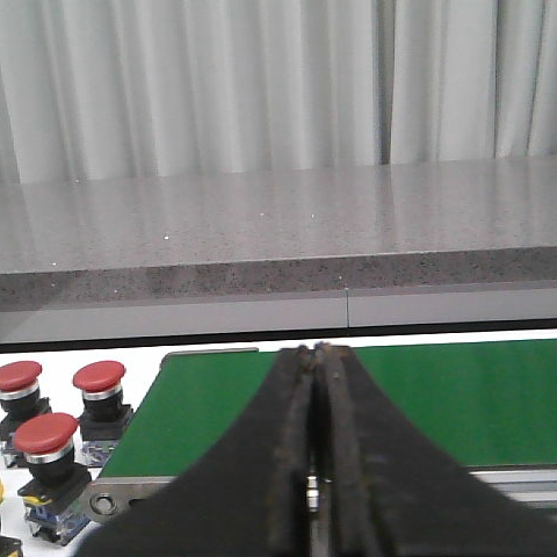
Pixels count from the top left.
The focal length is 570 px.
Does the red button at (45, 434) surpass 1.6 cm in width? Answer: yes
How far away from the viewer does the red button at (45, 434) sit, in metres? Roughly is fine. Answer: about 0.36 m
